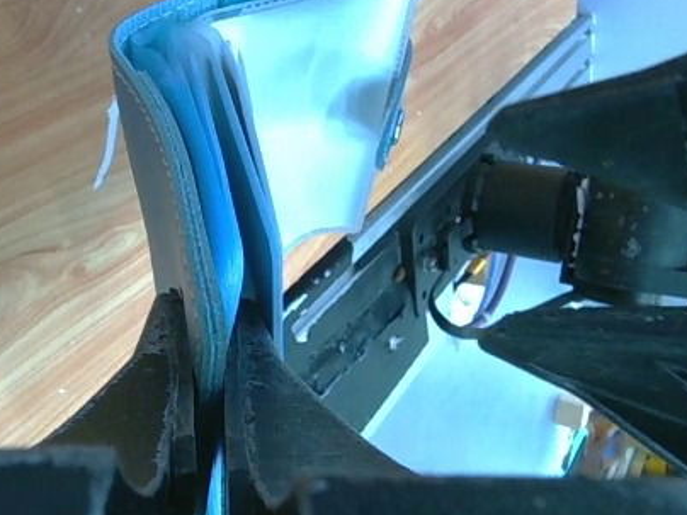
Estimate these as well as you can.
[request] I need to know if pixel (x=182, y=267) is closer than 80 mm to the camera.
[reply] no
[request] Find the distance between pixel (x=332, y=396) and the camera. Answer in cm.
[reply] I'd estimate 40.5 cm.
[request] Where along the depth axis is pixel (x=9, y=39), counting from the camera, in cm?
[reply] Somewhere near 19.4 cm.
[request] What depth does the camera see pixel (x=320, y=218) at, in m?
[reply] About 0.206 m from the camera.
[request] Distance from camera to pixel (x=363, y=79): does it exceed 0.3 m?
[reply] no
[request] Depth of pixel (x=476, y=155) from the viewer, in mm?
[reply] Somewhere near 511 mm.
